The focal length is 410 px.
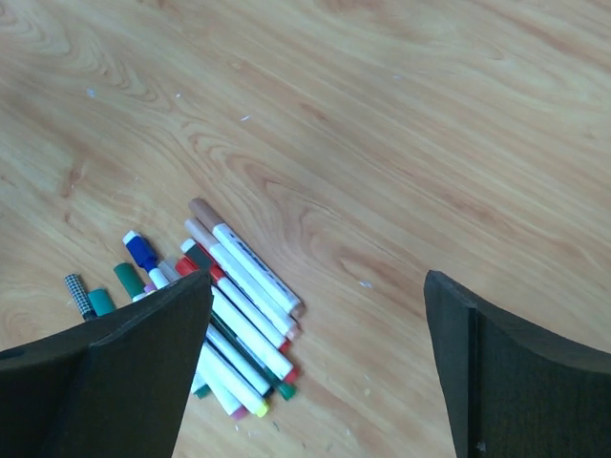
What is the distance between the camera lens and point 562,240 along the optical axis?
10.93 inches

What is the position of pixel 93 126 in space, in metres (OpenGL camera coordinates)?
(-0.183, 0.089, -0.366)

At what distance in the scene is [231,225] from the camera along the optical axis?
1.078 feet

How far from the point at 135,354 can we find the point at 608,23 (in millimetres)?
379

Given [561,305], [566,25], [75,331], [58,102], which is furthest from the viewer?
[58,102]

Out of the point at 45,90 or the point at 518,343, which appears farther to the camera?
the point at 45,90

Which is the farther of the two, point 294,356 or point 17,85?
point 17,85

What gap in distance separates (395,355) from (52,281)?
285mm

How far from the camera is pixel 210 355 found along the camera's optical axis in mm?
305

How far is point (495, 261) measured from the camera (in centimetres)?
28.5

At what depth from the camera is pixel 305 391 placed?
0.300 meters

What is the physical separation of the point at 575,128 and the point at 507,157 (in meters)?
0.054

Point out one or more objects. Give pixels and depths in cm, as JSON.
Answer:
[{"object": "green cap", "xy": [130, 279], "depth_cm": 33.1}, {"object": "blue cap", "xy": [139, 252], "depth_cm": 32.6}]

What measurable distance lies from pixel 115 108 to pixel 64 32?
0.096 m

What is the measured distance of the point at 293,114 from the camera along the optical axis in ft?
1.085

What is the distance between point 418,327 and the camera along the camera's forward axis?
29.0 cm

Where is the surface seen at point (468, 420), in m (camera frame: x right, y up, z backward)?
(0.041, -0.048, -0.101)

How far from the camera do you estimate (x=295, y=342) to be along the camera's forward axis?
306 mm
